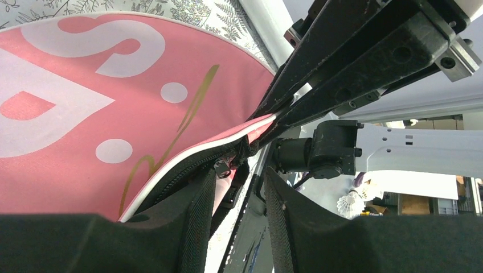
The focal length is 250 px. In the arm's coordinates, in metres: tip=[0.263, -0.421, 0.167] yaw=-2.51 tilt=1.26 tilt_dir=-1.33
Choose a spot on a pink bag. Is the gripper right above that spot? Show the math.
Pink bag: pixel (131, 91)
Spot straight below the gripper: (232, 170)
Error right in the image ~ -0.033 m
Error up in the image ~ 0.061 m
Image right, in the arm's axes = (cos(yaw), sin(yaw)) = (cos(-2.51), sin(-2.51)) = (-0.807, -0.590)
Image up, in the arm's axes = (-sin(yaw), cos(yaw)) = (0.590, -0.807)
Move = error right * image right + error up * image up = -0.033 * (-0.807, -0.590) + 0.061 * (0.590, -0.807) = (0.063, -0.030) m
Goal = tip + move = (0.263, -0.421) + (0.063, -0.030) = (0.326, -0.451) m
Distance to move = sqrt(0.063**2 + (-0.030)**2) = 0.070 m
Lined up (within 0.02 m)? 0.070 >= 0.02, so no
